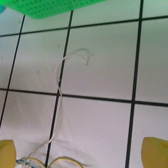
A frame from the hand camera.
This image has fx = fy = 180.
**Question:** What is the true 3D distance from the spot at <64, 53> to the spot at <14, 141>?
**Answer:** 14.8 centimetres

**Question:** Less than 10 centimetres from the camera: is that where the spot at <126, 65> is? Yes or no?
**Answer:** no

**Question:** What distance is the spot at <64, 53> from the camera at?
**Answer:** 25.3 centimetres

